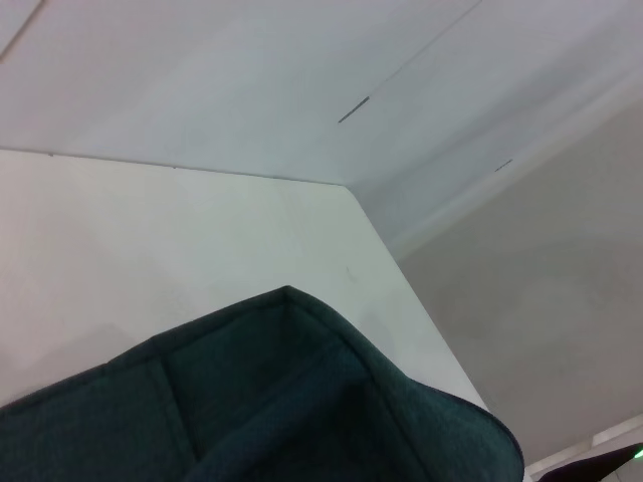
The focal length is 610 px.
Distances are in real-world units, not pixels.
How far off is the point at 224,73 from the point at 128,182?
0.406 feet

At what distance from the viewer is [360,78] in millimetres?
595

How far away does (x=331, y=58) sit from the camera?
532mm

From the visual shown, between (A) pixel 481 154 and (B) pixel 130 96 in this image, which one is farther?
(A) pixel 481 154

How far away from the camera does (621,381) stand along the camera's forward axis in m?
1.499

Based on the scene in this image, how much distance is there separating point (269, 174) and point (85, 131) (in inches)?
10.87

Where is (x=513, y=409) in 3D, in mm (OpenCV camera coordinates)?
(514, 428, 1596)

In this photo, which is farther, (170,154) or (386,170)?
(386,170)

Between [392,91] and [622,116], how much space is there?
991 millimetres

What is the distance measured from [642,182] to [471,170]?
1.713 feet

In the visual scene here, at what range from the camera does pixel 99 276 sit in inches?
16.89

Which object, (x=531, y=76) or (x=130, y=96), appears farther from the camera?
(x=531, y=76)

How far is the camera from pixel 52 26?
34.7 cm

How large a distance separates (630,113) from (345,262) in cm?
101.0

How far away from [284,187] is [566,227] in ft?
3.285

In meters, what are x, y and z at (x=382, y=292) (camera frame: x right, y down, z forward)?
(0.085, 0.062, 0.779)

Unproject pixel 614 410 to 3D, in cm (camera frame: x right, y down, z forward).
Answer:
(72.9, 40.6, 150.8)

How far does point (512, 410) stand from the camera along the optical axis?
1.598 m

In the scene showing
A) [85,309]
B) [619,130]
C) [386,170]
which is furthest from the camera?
[619,130]

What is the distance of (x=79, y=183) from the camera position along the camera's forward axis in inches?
18.43

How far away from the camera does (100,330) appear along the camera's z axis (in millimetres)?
403

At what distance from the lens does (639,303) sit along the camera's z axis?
1.466m

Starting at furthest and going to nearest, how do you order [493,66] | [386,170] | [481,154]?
[481,154] > [386,170] > [493,66]
